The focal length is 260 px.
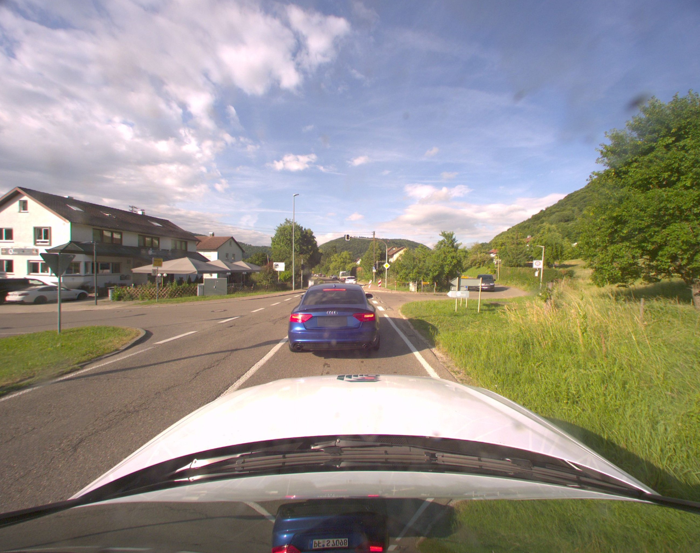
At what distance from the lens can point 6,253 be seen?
1024 inches

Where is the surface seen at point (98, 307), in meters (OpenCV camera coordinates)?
(-17.22, 2.13, 18.38)

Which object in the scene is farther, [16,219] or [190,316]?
[16,219]

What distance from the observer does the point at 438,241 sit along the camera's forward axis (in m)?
29.1

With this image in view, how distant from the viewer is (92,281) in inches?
1057

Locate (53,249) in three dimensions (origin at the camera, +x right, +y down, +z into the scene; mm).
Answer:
(-27819, -2535, 25231)

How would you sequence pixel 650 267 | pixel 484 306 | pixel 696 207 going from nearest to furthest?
1. pixel 696 207
2. pixel 650 267
3. pixel 484 306

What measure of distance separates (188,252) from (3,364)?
1478 inches

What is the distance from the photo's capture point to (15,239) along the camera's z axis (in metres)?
25.9

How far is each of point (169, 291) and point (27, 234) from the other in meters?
16.7

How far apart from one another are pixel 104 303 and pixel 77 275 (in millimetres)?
6841

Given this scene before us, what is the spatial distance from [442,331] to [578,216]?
10927 millimetres

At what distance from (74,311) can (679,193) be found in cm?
2992

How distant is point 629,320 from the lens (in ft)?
21.3

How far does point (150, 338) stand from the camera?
746 centimetres

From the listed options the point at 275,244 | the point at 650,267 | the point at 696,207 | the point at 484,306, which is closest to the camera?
the point at 696,207

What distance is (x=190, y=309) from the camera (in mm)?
15441

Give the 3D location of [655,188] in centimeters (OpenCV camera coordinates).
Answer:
(1099, -311, 920)

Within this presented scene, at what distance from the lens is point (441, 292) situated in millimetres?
27401

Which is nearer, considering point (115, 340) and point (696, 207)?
point (115, 340)

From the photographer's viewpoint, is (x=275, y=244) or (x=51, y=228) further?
(x=275, y=244)

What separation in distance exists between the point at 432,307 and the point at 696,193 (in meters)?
8.92

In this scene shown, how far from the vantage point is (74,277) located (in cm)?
2435
